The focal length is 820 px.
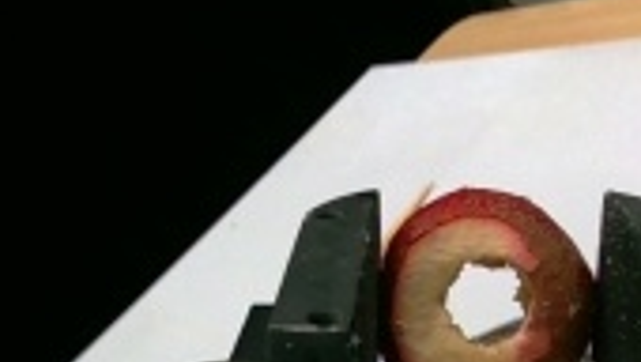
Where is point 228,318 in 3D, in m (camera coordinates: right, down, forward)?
(-0.052, 0.080, 0.477)

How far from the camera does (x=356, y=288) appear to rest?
0.084 meters

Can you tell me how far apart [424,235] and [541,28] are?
0.510 metres

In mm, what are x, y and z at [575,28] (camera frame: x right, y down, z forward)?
(173, -104, 545)

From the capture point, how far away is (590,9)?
55.8cm

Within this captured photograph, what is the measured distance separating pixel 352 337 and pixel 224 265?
1.537 feet

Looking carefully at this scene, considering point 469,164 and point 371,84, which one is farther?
point 371,84

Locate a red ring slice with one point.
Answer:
[484,299]

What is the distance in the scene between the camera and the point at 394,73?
0.652 metres

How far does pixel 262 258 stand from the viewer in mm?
516

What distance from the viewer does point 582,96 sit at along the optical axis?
1.435ft

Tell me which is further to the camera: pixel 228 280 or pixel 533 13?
pixel 533 13

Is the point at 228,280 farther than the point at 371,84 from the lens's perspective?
No

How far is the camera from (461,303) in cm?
35.3

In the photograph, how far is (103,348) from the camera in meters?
0.545

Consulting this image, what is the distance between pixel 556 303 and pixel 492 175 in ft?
1.085

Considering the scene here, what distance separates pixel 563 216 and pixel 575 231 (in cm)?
1.5

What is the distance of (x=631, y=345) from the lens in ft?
0.297
